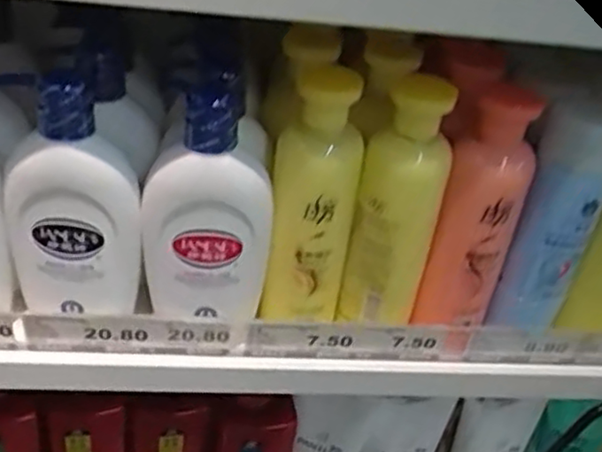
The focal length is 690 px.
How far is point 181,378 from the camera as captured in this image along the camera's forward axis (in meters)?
0.54

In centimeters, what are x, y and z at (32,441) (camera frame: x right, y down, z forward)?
(-24.2, 19.4, 62.3)

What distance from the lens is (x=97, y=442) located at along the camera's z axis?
62.8 centimetres

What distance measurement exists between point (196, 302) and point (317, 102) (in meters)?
0.18

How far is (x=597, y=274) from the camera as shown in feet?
1.77

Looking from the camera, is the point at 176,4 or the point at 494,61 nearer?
the point at 176,4

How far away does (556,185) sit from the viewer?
0.48 m

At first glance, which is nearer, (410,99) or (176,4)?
(176,4)

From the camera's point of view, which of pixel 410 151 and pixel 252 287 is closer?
pixel 410 151

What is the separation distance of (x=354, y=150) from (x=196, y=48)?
0.15 metres

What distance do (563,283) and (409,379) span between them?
14.4 centimetres

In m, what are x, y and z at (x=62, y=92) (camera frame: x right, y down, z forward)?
(-0.149, -0.083, 0.433)

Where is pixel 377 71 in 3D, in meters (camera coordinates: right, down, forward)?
(0.058, -0.118, 0.527)

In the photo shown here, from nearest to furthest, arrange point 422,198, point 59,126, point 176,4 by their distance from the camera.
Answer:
1. point 176,4
2. point 59,126
3. point 422,198

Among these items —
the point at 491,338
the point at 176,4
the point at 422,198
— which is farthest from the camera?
the point at 491,338

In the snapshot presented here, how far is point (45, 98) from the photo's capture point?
0.43m

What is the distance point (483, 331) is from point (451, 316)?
33 millimetres

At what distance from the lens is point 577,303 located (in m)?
0.56

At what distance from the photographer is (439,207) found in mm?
505

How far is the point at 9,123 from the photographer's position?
50.5cm

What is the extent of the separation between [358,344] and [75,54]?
303 mm

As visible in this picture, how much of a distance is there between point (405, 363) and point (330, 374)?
0.209ft

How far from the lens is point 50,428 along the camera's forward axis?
611 millimetres
